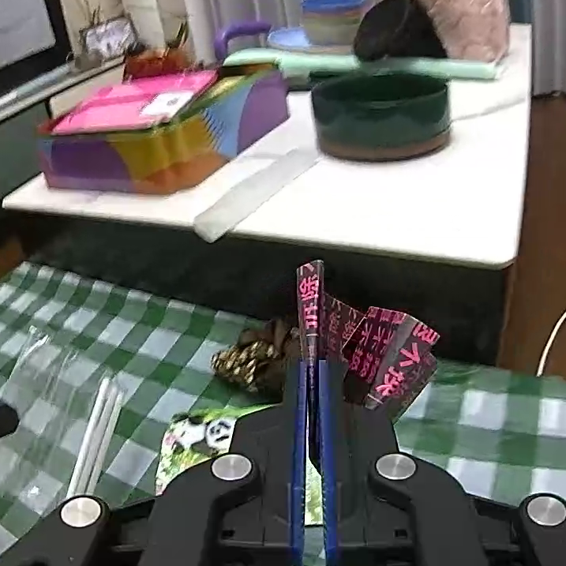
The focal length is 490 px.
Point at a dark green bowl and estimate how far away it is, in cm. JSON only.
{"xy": [370, 117], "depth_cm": 42.8}
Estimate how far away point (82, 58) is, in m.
1.59
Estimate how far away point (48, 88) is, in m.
1.45
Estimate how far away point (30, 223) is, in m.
0.53
